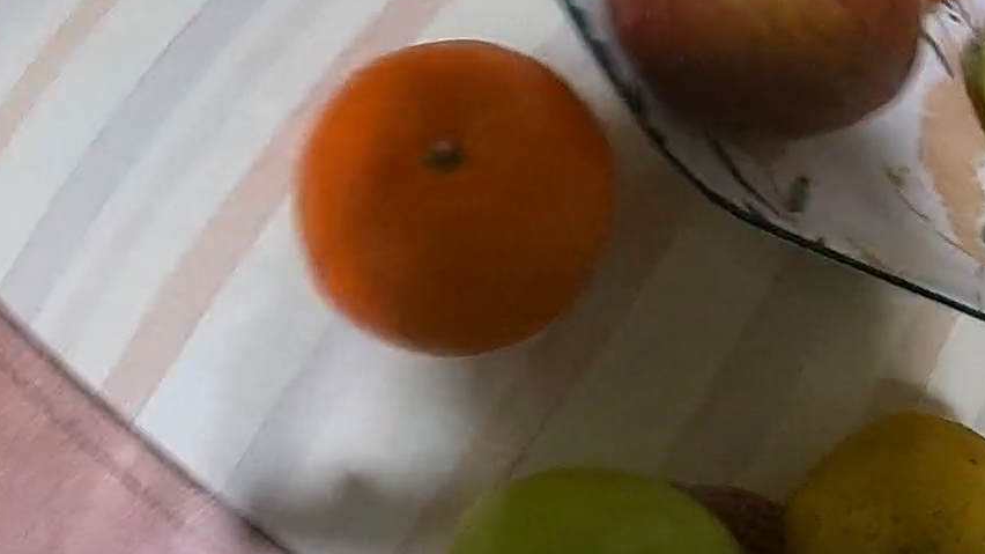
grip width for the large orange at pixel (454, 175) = 6 cm
